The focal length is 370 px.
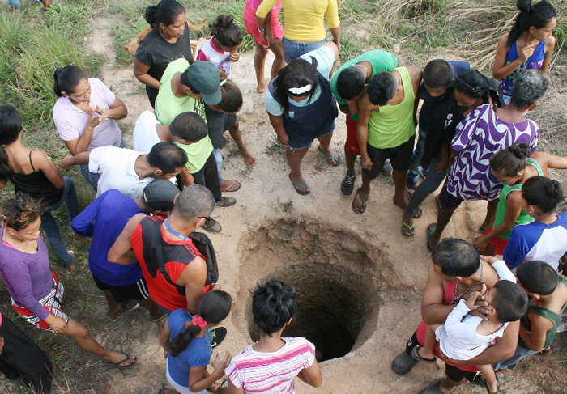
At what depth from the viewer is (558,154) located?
13.5 ft

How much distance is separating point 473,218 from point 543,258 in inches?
52.3

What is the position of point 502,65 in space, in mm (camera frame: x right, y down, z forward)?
(2010, -1204, 3377)

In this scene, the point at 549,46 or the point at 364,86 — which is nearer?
the point at 364,86

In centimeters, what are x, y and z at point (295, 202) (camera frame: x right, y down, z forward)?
(12, 6, 382)

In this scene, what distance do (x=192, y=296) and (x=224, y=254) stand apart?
1.19 metres

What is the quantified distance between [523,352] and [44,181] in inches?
139

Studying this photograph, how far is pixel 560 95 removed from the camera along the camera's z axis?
4.76m

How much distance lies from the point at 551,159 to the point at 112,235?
3.00m

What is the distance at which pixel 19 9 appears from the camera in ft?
20.3

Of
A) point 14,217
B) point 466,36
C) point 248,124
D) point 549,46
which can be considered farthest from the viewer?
point 466,36

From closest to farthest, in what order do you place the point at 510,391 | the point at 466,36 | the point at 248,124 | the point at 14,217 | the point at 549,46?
the point at 14,217, the point at 510,391, the point at 549,46, the point at 248,124, the point at 466,36

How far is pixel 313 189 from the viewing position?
3.92m

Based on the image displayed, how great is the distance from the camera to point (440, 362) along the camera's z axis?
108 inches

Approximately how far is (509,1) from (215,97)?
5.30m

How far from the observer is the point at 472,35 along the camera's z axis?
5.59 m

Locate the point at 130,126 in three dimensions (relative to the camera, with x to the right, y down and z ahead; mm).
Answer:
(-1892, -873, 4562)

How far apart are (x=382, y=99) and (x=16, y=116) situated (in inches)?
101

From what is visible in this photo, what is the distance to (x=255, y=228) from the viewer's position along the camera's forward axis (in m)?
3.69

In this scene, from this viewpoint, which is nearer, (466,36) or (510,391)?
(510,391)

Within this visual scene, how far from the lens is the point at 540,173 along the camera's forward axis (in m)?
2.46

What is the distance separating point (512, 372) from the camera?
267cm
